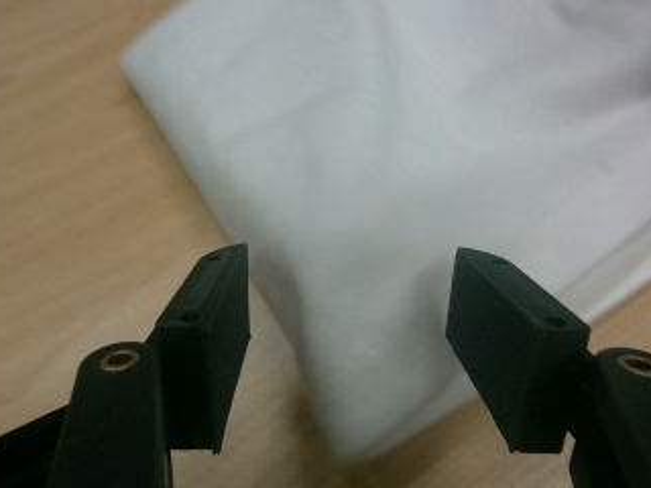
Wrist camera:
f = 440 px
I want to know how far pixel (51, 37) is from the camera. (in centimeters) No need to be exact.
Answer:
Roughly 22 cm
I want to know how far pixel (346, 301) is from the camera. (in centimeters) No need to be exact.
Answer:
Roughly 12 cm
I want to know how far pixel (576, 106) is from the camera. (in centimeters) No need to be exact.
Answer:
Roughly 15 cm
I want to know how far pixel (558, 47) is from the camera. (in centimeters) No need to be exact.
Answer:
Roughly 16 cm
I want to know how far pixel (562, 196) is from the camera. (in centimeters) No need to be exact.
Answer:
Roughly 13 cm
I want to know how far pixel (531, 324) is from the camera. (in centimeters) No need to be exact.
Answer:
Roughly 7 cm
